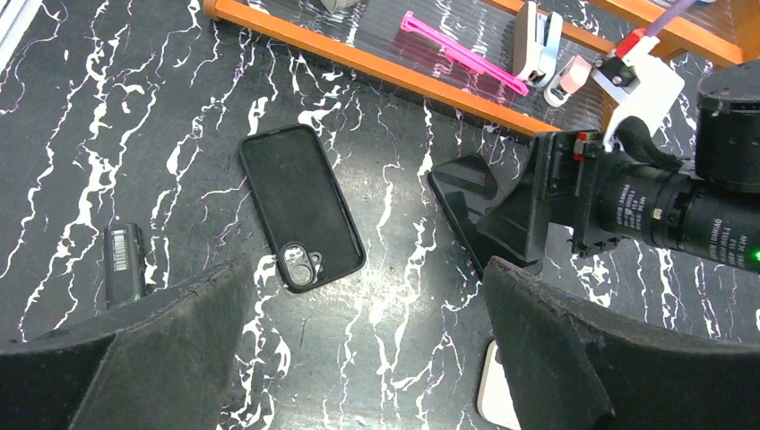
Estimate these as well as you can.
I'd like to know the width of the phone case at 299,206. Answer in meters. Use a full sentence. The phone case at 299,206 has a width of 0.077 meters.
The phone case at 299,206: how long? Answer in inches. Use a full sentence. The span of the phone case at 299,206 along its longest direction is 6.0 inches.
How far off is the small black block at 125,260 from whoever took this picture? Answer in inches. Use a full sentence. The camera sees the small black block at 125,260 at a depth of 11.8 inches.
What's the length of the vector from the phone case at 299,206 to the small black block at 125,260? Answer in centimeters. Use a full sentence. A straight line from the phone case at 299,206 to the small black block at 125,260 would be 14.5 centimeters long.
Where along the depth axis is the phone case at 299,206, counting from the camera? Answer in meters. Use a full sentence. The depth of the phone case at 299,206 is 0.355 meters.
